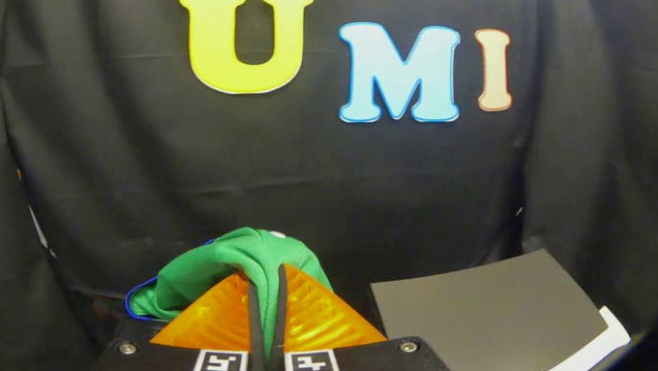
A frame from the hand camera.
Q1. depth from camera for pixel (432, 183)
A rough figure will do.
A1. The depth is 40 in.

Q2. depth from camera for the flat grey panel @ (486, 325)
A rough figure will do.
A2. The depth is 15 in.

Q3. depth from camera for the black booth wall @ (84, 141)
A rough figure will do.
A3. The depth is 23 in.

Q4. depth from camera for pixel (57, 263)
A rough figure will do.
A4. The depth is 25 in.

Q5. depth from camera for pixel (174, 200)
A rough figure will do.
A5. The depth is 31 in.

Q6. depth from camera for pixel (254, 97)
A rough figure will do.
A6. The depth is 30 in.

